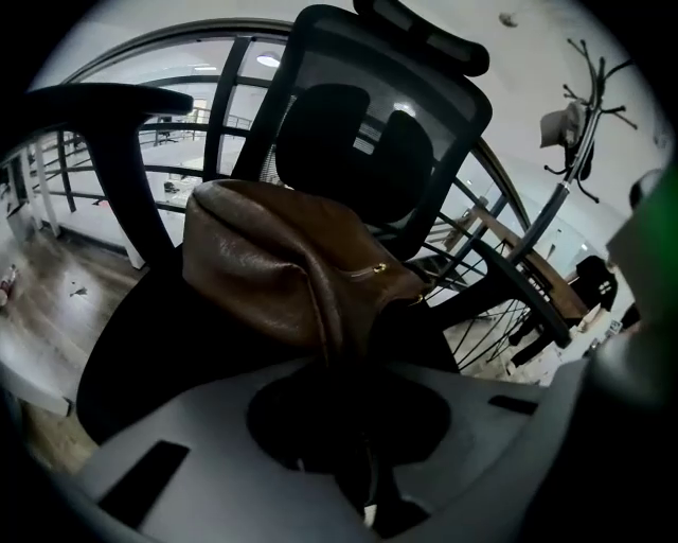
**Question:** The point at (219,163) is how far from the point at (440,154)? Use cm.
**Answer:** 69.7 centimetres

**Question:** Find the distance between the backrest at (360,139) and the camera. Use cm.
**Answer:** 25.6 centimetres

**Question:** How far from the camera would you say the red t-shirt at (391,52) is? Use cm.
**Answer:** not in this picture

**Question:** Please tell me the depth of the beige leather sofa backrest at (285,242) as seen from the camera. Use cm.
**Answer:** can't see any beige leather sofa backrest

